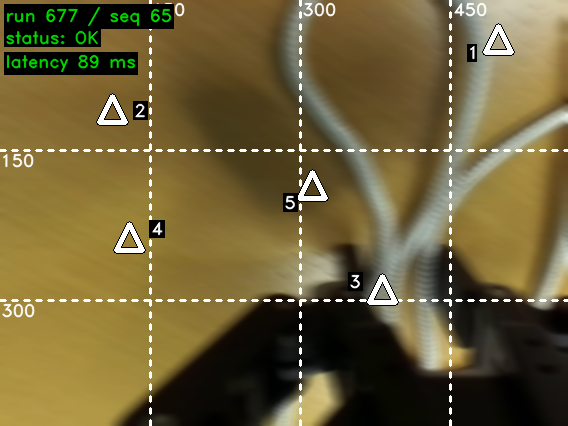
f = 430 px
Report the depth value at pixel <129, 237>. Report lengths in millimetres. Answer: Looks like 171 millimeters.
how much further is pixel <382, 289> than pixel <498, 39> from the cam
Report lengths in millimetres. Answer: It's 37 millimeters deeper.
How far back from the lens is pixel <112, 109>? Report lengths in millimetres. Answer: Around 154 millimeters.
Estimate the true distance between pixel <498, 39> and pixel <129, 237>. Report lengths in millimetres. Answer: I'd say 148 millimeters.
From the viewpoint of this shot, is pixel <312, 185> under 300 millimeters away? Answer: yes
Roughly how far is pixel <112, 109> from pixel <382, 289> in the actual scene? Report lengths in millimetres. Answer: About 120 millimeters, straight-line.
